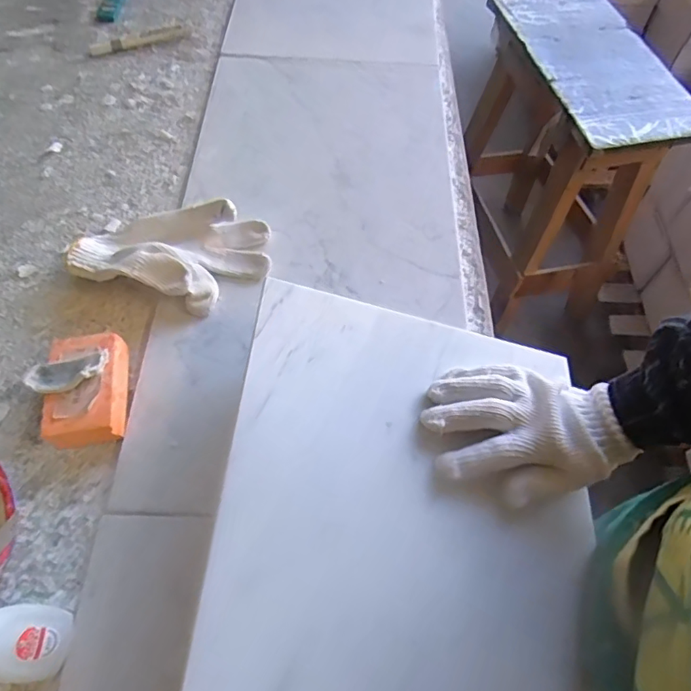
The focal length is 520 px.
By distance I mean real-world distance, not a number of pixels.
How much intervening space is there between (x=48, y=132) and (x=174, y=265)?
0.299 metres

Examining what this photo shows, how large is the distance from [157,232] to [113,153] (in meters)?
0.157

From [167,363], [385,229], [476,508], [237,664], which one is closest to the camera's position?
[237,664]

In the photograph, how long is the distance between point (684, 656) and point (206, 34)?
0.837 m

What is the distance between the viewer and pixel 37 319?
505 mm

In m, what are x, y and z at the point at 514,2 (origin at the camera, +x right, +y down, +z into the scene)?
(0.349, -0.707, 1.077)

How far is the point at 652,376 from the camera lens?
1.269 feet

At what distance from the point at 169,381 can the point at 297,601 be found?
22.5 centimetres

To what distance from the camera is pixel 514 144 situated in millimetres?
1465

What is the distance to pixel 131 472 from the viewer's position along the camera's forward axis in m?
0.427

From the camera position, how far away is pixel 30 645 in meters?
0.346

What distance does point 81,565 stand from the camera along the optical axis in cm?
40.1

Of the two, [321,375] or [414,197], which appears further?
[414,197]

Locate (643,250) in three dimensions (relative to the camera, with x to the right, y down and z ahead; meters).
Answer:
(0.789, -0.251, 1.386)

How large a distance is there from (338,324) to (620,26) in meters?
1.041

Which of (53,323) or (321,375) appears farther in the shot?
(53,323)

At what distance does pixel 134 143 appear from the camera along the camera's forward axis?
62.6 cm

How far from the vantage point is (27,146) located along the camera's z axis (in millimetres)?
617

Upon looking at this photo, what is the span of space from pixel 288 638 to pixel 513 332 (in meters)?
1.085

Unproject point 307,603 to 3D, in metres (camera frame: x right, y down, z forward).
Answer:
(-0.024, 0.164, 0.332)

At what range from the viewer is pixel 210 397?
46.0cm

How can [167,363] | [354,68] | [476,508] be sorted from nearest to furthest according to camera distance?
[476,508], [167,363], [354,68]

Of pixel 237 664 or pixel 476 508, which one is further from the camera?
pixel 476 508
